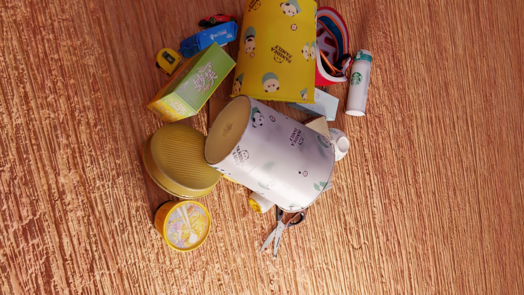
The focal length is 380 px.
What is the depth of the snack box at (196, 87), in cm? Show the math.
Edges: (223, 49), (162, 121)
Actual span across the line of sight ≈ 21.8 cm
Span in pixels = √((223 − 162)² + (121 − 49)²) = 94 px
Distance = focal length × actual span / span in pixels = 380 × 21.8 / 94 = 88.1 cm
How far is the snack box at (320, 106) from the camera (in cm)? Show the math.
Edges: (290, 102), (333, 120)
Actual span across the line of sight ≈ 14.8 cm
Span in pixels = √((333 − 290)² + (120 − 102)²) = 47 px
Distance = focal length × actual span / span in pixels = 380 × 14.8 / 47 = 119.7 cm
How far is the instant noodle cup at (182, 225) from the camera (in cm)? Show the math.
Edges: (153, 222), (211, 222)
Actual span across the line of sight ≈ 14.0 cm
Span in pixels = 211 − 153 = 58 px
Distance = focal length × actual span / span in pixels = 380 × 14.0 / 58 = 91.7 cm
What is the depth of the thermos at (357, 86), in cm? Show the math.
Edges: (364, 49), (354, 116)
Actual span across the line of sight ≈ 23.4 cm
Span in pixels = √((364 − 354)² + (116 − 49)²) = 68 px
Distance = focal length × actual span / span in pixels = 380 × 23.4 / 68 = 130.8 cm
